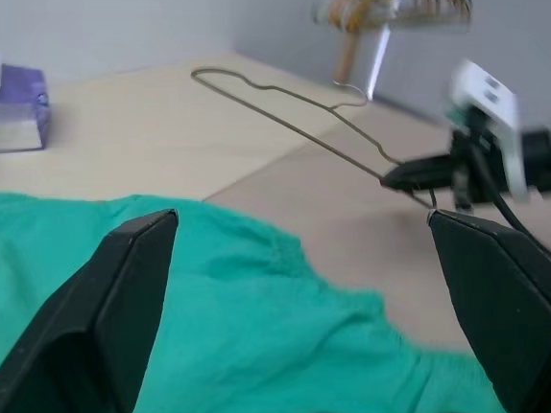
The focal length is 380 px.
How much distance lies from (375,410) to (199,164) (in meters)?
0.329

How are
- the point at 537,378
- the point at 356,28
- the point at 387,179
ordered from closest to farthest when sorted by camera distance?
the point at 537,378
the point at 387,179
the point at 356,28

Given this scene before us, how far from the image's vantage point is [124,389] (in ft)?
0.227

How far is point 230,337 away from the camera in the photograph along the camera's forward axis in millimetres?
242

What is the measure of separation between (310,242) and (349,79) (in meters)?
0.561

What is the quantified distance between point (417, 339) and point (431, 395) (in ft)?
0.169

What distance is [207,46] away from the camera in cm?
79.8

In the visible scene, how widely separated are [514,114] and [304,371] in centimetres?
24.4

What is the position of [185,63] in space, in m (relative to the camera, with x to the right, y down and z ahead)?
(-0.186, -0.297, 0.773)

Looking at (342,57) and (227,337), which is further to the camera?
(342,57)

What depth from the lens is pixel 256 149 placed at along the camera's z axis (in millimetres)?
509

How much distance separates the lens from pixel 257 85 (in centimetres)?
72.5

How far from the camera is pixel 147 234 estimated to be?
3.22 inches

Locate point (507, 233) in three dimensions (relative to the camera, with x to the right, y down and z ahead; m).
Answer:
(0.049, 0.006, 0.080)

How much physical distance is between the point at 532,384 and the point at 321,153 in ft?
1.516

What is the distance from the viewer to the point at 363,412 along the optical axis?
0.223 meters

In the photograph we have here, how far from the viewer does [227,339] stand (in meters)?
0.241

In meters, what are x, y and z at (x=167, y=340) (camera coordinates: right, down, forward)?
(-0.068, 0.085, 0.237)

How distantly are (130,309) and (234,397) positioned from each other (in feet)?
0.573

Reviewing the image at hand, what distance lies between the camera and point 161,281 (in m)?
0.091

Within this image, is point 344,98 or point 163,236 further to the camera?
point 344,98

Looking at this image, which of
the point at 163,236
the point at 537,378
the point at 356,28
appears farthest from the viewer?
the point at 356,28

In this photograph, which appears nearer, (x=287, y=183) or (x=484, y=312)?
(x=484, y=312)
